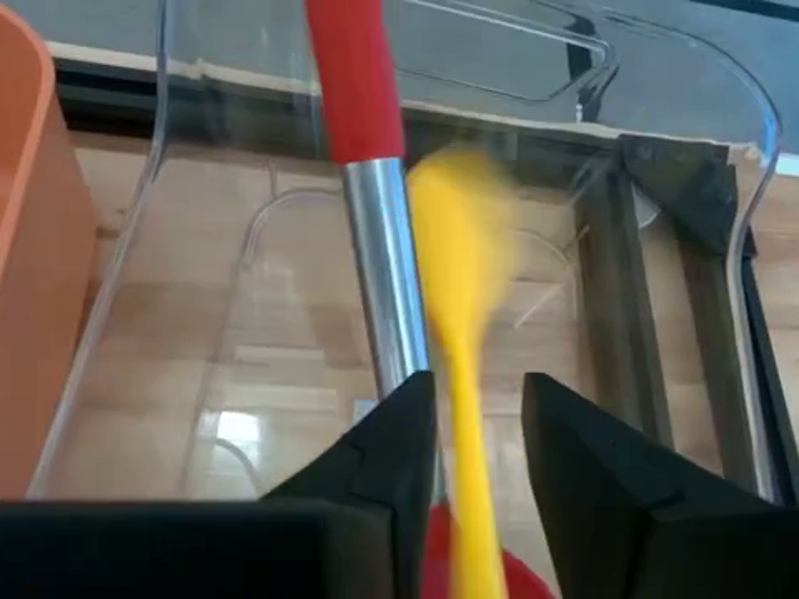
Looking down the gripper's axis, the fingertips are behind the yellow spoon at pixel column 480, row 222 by 13 cm.
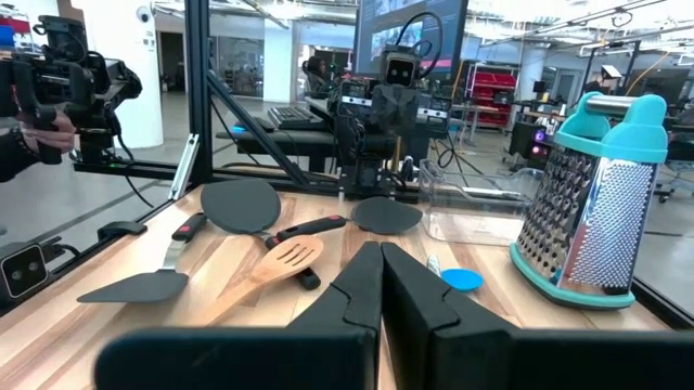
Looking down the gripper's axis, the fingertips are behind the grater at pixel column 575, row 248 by 28 cm.
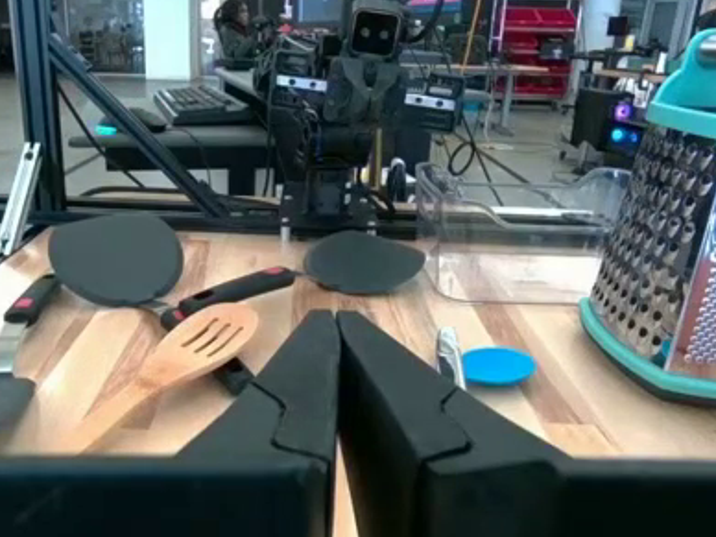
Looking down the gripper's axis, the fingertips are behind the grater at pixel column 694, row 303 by 27 cm.
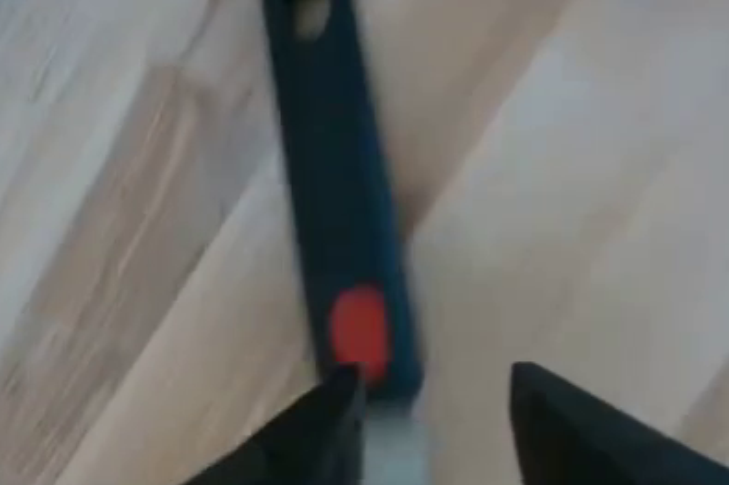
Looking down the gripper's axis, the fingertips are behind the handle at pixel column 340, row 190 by 4 cm.
